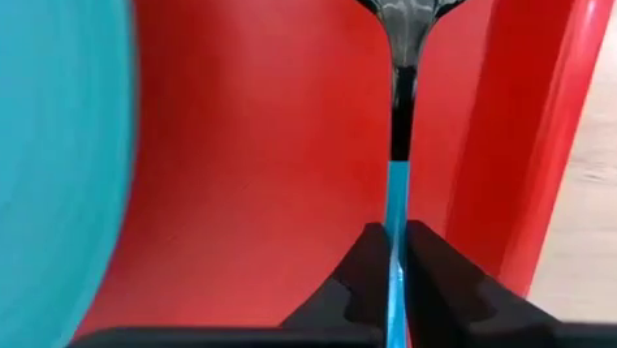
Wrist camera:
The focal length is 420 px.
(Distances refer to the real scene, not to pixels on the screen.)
<question>Give an estimate of the distance between the point at 205,227 and the point at 280,162.</question>
<answer>3.2 cm</answer>
<question>Say the depth of the point at 533,196.</question>
<answer>10.3 cm</answer>
<question>i need the depth for the point at 548,168</question>
<answer>10.0 cm</answer>
<question>Please compute the straight-line distance between the point at 548,168 and the point at 39,84.</question>
<answer>13.8 cm</answer>
<question>Tell me the distance between the camera and the point at 280,162.</question>
<answer>12.4 cm</answer>
<question>Tell me the distance between the camera and the point at 205,227.</question>
<answer>13.3 cm</answer>
